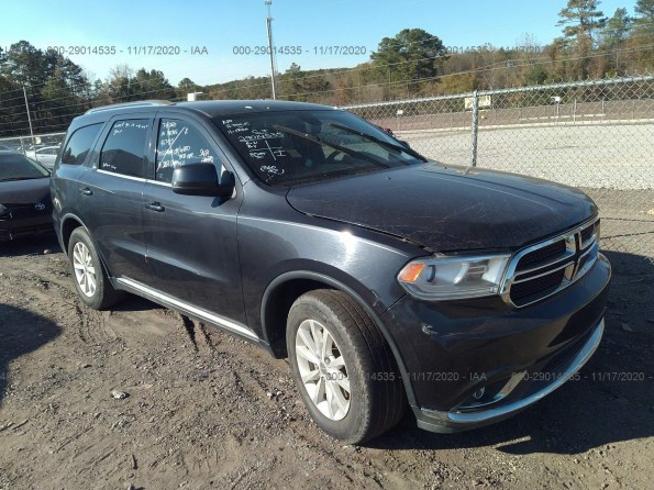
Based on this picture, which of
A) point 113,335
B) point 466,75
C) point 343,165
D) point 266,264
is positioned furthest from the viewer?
point 466,75

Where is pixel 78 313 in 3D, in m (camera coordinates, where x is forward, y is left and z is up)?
(5.03, 2.43, -0.67)

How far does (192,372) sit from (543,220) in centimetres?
255

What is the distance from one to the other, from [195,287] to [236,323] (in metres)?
0.45

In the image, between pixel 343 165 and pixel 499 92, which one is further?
pixel 499 92

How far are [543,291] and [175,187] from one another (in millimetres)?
2166

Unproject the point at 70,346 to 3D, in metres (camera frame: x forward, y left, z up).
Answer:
(4.30, 2.14, -0.85)

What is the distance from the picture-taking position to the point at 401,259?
7.78 ft

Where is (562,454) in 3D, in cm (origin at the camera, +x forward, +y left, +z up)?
(270, -122, -108)

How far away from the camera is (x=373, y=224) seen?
2.56 meters

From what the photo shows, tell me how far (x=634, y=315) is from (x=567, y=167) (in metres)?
10.1

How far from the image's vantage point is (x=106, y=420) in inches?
126

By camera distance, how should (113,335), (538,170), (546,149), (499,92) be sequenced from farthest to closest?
(546,149) → (538,170) → (499,92) → (113,335)

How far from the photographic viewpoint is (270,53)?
80.8 feet

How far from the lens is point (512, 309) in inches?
95.4

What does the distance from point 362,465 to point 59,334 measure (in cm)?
317

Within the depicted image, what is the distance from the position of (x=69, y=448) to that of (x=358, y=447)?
165cm

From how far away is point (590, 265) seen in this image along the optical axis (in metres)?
3.04

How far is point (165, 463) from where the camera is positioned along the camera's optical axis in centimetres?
277

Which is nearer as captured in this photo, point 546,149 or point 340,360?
point 340,360

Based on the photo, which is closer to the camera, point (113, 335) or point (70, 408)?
point (70, 408)

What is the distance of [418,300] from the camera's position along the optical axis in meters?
2.34

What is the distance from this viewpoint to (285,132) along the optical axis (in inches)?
144
